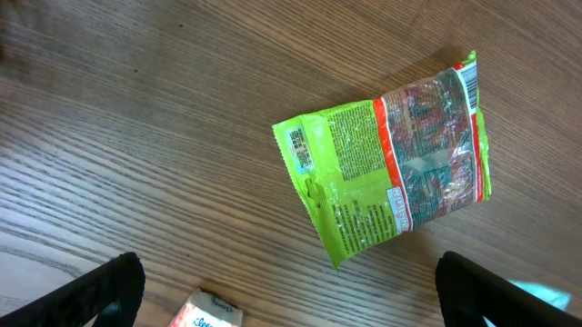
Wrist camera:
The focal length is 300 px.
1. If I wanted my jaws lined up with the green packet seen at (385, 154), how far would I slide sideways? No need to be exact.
Right 8 centimetres
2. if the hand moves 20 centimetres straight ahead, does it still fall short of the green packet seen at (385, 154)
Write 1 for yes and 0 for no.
0
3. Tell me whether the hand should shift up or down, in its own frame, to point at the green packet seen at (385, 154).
Down
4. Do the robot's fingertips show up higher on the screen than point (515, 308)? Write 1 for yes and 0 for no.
1
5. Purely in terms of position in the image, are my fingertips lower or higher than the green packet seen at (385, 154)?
Lower
